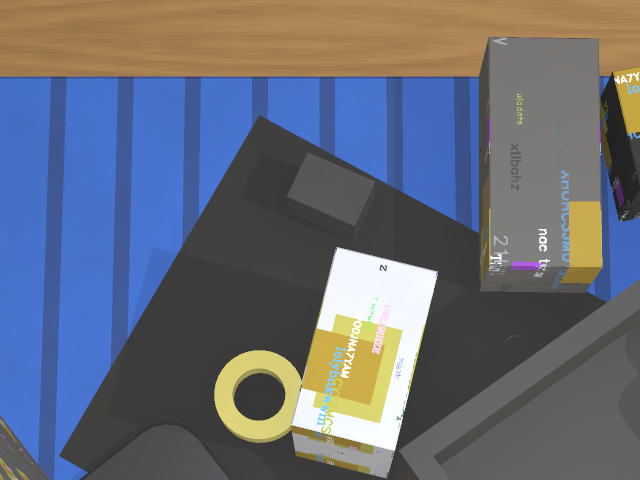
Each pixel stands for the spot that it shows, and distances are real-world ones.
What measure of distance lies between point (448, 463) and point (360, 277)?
18.0 cm

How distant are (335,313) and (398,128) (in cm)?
21.6

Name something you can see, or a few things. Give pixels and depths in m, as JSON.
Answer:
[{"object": "box", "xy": [362, 362], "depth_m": 1.032}]

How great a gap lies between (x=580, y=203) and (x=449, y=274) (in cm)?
11.0

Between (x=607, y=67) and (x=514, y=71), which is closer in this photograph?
(x=514, y=71)

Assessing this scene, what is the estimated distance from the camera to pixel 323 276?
1197mm

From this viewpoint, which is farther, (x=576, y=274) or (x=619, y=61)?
(x=619, y=61)

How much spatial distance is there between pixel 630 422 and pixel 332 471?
0.18m

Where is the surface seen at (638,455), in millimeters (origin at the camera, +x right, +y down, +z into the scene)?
(194, 131, 1168)

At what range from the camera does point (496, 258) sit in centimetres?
111.8

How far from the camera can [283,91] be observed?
1224 mm

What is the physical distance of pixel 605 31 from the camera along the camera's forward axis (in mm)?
2129

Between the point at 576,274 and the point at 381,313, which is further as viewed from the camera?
the point at 576,274

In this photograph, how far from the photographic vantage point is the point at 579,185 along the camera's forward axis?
44.39 inches

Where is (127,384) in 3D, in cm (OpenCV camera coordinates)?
(-11.9, 8.9, 118.3)

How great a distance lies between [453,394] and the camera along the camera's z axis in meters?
1.18

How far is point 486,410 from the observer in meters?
1.06

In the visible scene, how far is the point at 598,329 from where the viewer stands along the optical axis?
1.07m
